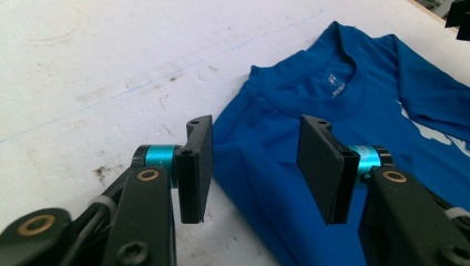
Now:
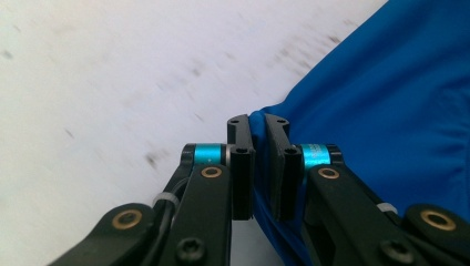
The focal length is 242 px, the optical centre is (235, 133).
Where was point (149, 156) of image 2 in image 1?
[98, 170]
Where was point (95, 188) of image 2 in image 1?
[15, 204]
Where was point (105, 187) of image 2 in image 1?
[31, 203]
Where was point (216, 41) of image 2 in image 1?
[201, 50]
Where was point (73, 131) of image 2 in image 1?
[1, 122]
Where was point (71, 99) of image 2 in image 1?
[8, 80]
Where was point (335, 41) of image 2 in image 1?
hidden
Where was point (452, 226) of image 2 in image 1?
on the gripper
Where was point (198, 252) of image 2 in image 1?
on the gripper
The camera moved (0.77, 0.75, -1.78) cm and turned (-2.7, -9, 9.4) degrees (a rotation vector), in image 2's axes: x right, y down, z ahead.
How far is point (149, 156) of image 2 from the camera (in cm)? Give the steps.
Match in image 1: (98, 170)
Lens distortion: small
Without the rotation = (98, 170) rotated by (2.7, 9, -9.4) degrees = (151, 174)
Shift in y = 174 - 156 = 18 px
Pixels from centre = 174 - 133 = 41 px
Depth = (focal length * move down - pixels from centre * move ahead) / shift = (242 * 0.75 - 41 * (-1.78)) / 18 = (181.5 - (-72.98)) / 18 = 254.48 / 18 = 14.1 cm
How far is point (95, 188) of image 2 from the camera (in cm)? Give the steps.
Match in image 1: (15, 204)
Lens distortion: small
Without the rotation = (15, 204) rotated by (2.7, 9, -9.4) degrees = (90, 212)
Shift in y = 212 - 188 = 24 px
Pixels from centre = 212 - 133 = 79 px
Depth = (focal length * move down - pixels from centre * move ahead) / shift = (242 * 0.75 - 79 * (-1.78)) / 24 = (181.5 - (-140.62)) / 24 = 322.12 / 24 = 13.4 cm
